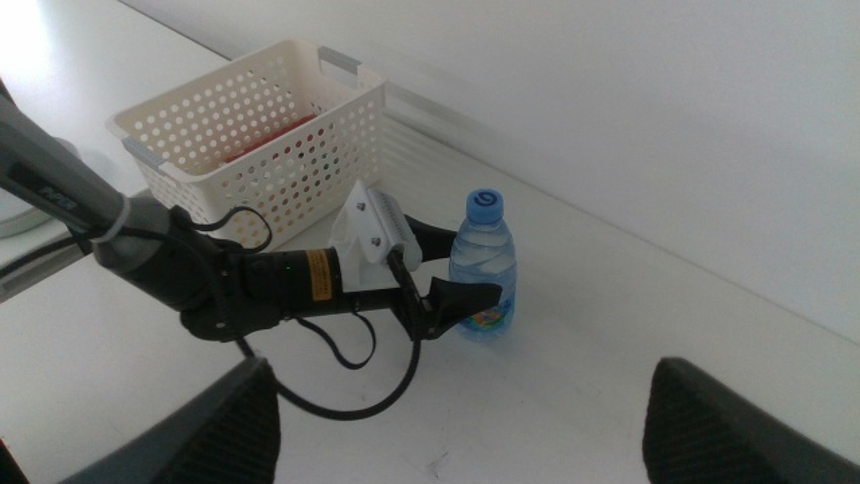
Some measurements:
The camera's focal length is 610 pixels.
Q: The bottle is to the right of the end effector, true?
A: yes
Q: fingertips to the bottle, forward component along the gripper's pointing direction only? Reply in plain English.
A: In the pointing direction, the distance still to close between the jaws and the bottle is 38.2cm.
